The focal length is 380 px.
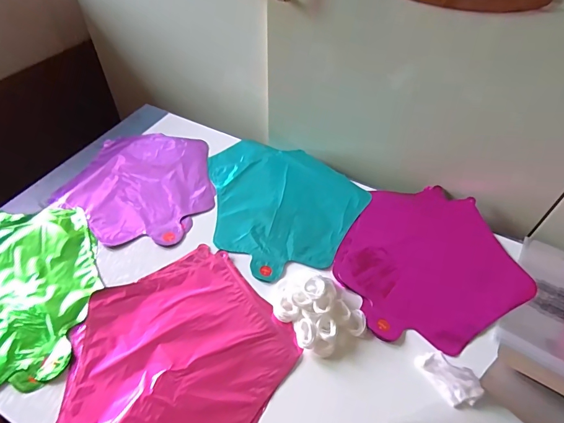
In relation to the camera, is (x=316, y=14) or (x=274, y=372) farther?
(x=316, y=14)

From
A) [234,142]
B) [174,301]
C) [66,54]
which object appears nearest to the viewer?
[174,301]

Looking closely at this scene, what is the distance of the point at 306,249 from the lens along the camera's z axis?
509mm

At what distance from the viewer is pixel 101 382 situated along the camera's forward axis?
389mm

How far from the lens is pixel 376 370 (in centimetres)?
40.8

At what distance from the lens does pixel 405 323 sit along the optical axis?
44.2 centimetres

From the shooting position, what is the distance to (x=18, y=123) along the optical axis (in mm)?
961

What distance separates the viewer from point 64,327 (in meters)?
0.423

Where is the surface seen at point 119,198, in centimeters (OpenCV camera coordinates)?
(-24.6, -1.9, 56.9)

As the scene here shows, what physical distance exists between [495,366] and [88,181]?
2.015 feet

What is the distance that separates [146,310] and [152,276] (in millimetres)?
47

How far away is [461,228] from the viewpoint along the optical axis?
54.1 cm

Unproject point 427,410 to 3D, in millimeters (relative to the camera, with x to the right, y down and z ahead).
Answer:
(146, 201, 378)

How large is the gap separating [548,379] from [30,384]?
549 mm

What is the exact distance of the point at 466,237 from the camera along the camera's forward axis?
53.0cm

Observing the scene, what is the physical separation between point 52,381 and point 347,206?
0.421m

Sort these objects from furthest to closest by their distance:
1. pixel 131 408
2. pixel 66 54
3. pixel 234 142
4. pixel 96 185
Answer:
pixel 66 54 > pixel 234 142 > pixel 96 185 > pixel 131 408

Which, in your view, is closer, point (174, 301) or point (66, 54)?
point (174, 301)

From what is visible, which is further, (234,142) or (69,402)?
(234,142)

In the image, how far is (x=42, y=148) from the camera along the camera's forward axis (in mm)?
1047

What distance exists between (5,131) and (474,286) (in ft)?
3.563

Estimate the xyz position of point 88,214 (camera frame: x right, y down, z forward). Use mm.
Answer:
(-281, 5, 546)

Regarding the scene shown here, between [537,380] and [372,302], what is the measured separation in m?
0.188
